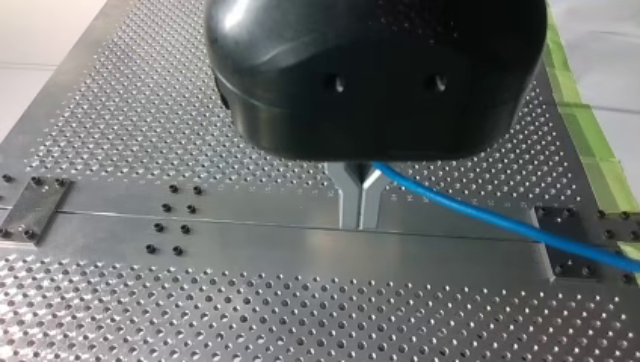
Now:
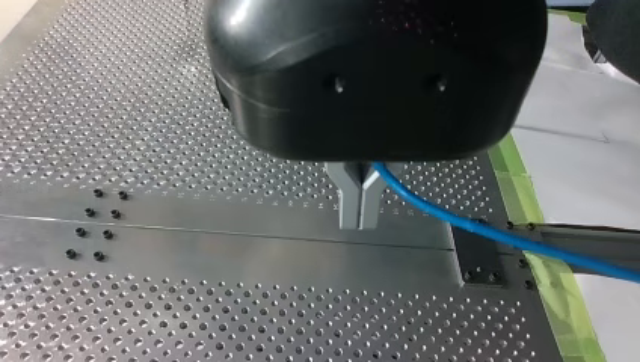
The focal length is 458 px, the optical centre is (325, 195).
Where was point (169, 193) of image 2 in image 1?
[241, 188]
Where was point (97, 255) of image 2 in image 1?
[176, 250]
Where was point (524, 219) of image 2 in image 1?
[616, 208]
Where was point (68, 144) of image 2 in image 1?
[141, 141]
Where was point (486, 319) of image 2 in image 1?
[582, 315]
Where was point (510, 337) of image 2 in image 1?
[610, 335]
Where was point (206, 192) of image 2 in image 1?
[276, 185]
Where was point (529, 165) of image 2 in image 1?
[617, 149]
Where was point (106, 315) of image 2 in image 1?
[187, 310]
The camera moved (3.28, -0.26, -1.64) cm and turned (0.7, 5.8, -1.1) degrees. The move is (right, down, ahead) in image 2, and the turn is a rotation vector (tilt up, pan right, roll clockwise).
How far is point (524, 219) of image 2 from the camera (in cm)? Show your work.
In image 1: (616, 208)
Lens distortion: small
Corrected for the turn = (616, 208) rotated by (-0.7, -5.8, 1.1) degrees = (554, 218)
Parallax in x = 554 - 524 = 30 px
Pixels from centre = 554 - 325 = 229 px
Depth = (focal length * move right - pixels from centre * move ahead) / parallax = (458 * 3.28 - 229 * (-1.64)) / 30 = (1502.24 - (-375.56)) / 30 = 1877.8 / 30 = 62.6 cm
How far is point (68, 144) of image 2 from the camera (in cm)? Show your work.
In image 1: (141, 141)
Lens distortion: small
Corrected for the turn = (141, 141) rotated by (-0.7, -5.8, 1.1) degrees = (86, 140)
Parallax in x = 86 - 68 = 18 px
Pixels from centre = 86 - 325 = -239 px
Depth = (focal length * move right - pixels from centre * move ahead) / parallax = (458 * 3.28 - (-239) * (-1.64)) / 18 = (1502.24 - 391.96) / 18 = 1110.28 / 18 = 61.7 cm
